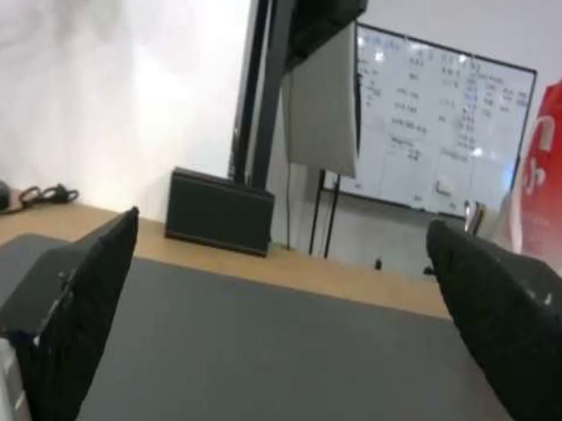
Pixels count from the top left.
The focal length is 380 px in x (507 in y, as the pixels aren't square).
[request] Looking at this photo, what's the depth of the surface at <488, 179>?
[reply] It's about 138.0 inches away.
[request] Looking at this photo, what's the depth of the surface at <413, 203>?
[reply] It's about 133.0 inches away.
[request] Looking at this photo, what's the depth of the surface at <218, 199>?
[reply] It's about 28.1 inches away.
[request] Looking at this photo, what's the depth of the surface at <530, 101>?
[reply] It's about 130.8 inches away.
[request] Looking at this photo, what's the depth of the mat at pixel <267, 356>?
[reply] It's about 15.1 inches away.
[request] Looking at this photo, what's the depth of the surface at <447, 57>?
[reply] It's about 123.9 inches away.
